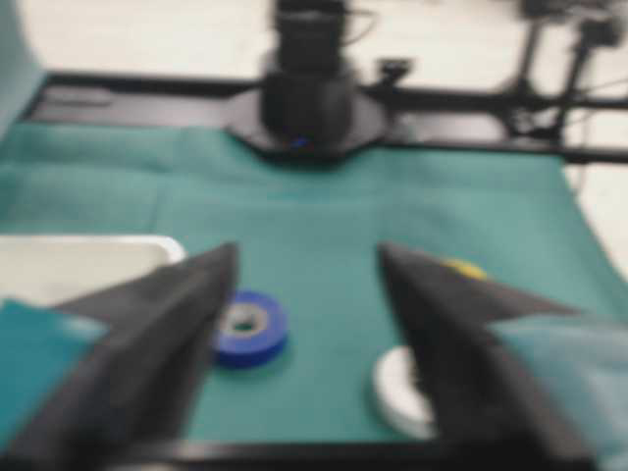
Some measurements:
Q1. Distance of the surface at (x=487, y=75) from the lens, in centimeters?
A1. Approx. 292.0 cm

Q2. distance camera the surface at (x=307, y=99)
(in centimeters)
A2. Approx. 74.7 cm

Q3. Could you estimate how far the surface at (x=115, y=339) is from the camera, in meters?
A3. Approx. 0.108 m

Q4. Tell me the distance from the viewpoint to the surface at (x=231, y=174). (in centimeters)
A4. Approx. 72.8 cm

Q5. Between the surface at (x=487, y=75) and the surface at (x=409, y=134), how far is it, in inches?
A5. Approx. 90.8 in

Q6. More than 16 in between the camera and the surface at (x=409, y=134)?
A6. Yes

